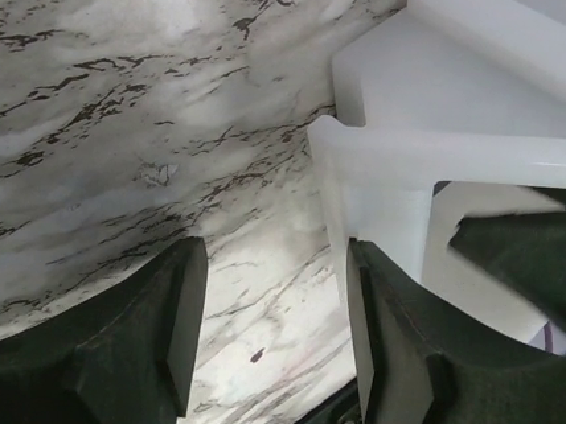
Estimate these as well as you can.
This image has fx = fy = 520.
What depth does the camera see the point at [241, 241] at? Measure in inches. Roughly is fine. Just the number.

7

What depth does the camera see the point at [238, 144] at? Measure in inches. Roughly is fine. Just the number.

6

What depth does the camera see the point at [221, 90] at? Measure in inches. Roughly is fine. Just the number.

5

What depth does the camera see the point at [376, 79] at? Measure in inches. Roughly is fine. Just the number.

5

